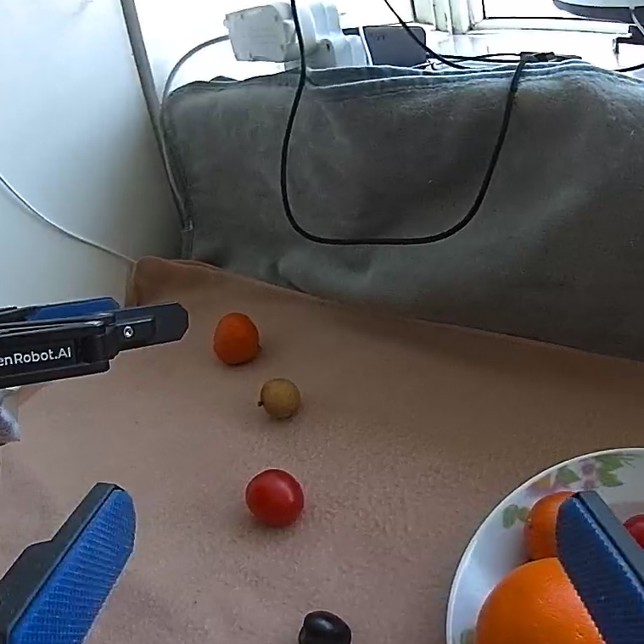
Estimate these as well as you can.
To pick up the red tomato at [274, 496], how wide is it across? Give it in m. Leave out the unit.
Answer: 0.033
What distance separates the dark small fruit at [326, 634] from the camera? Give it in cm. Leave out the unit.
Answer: 21.0
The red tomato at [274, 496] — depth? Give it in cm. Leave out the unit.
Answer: 27.7
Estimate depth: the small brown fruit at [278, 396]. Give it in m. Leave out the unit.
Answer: 0.347
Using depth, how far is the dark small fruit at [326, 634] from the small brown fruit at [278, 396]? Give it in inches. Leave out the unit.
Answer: 6.7
